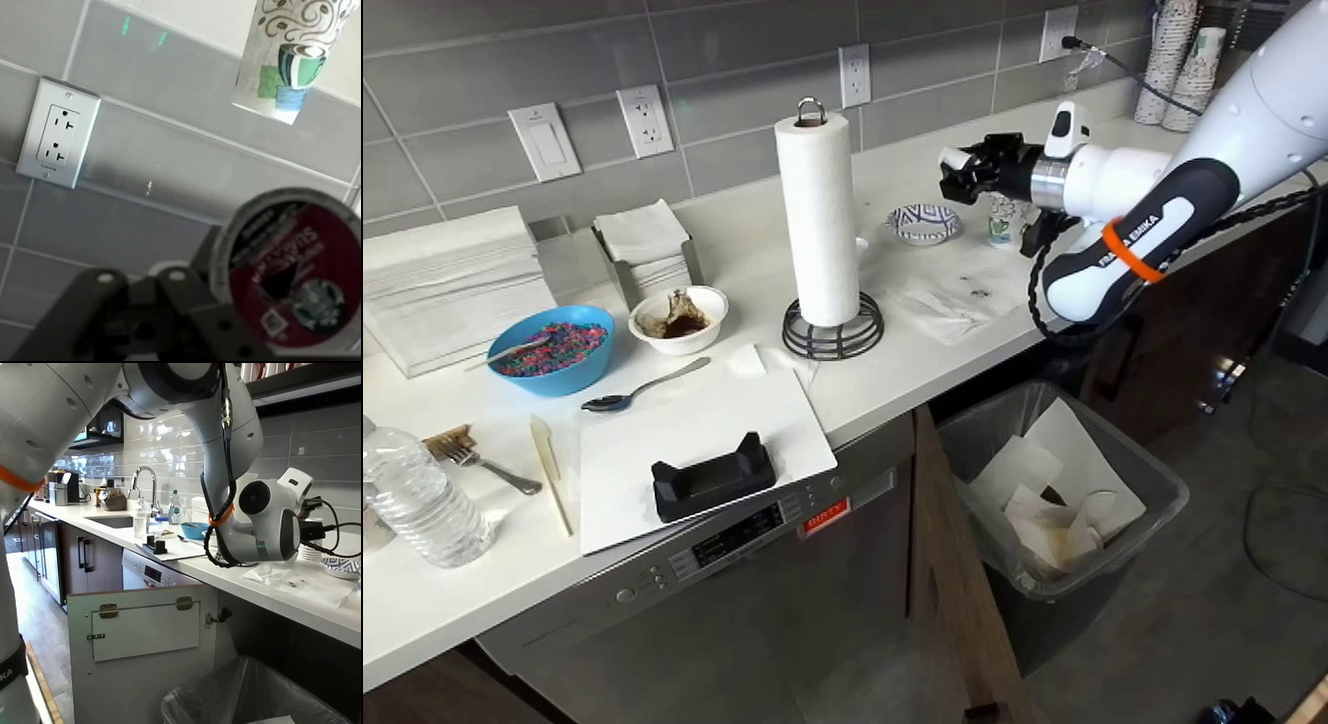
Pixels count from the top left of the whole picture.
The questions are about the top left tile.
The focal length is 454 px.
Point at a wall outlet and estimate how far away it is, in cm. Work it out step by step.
Location: (58, 132)
Edge pixels: (44, 180), (71, 85)
Apparent span = √((71 - 44)² + (180 - 85)²) = 99 px
Real span ≈ 11.6 cm
Depth = focal length · real span / apparent span = 454 · 11.6 / 99 = 53.2 cm
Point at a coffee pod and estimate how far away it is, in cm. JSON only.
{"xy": [323, 252], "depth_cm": 13.6}
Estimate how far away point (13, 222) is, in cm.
54.8
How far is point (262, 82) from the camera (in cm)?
38.6
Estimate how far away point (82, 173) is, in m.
0.55
